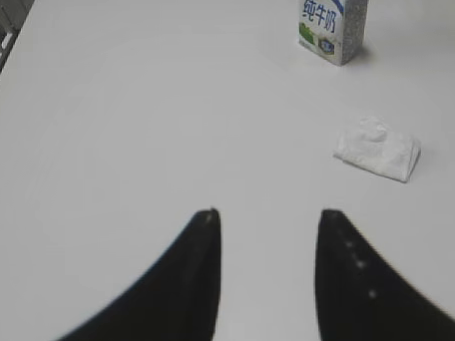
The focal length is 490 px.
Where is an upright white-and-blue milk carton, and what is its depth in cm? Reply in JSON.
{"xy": [333, 4], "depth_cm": 46.3}
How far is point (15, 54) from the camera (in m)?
0.559
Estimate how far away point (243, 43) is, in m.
0.546
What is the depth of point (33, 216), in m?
0.403
